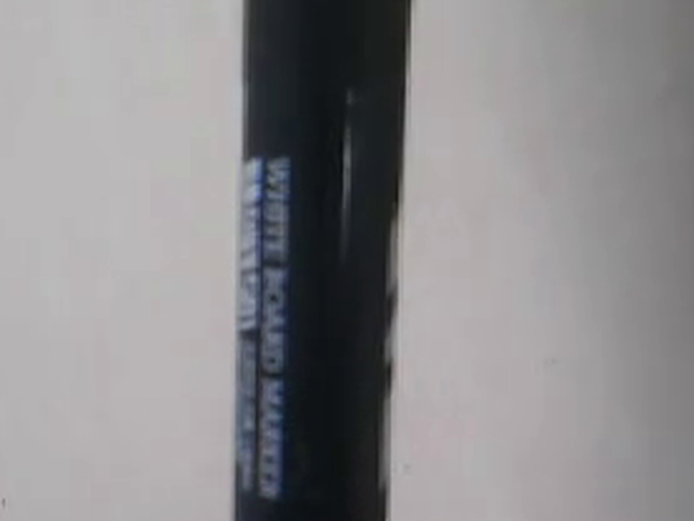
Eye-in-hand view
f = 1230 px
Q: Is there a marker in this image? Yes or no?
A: Yes.
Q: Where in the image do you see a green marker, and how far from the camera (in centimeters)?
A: Not in this picture.
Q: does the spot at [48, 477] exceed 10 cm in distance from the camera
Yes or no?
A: Yes.
